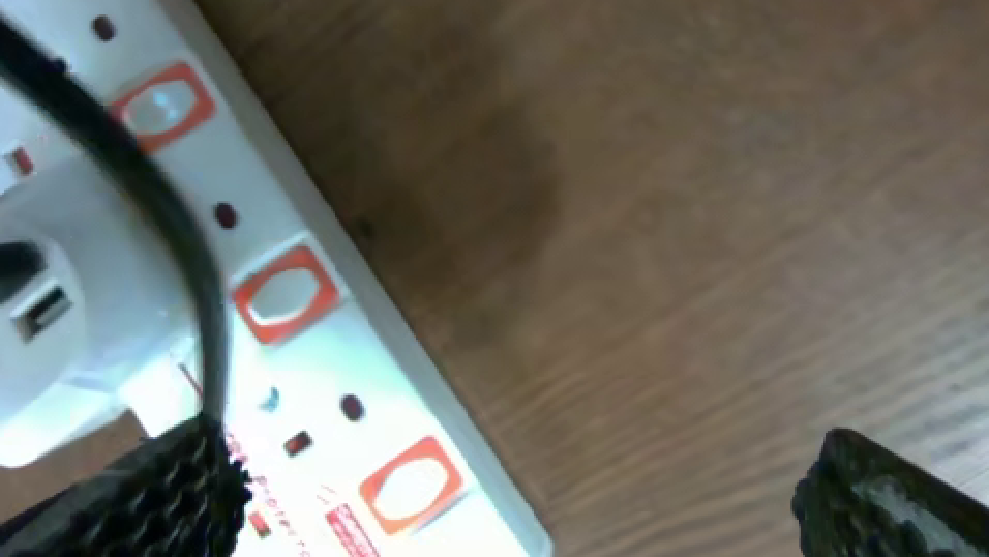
range to the white adapter at (17, 338) from gripper tips (centimeters):
11.1
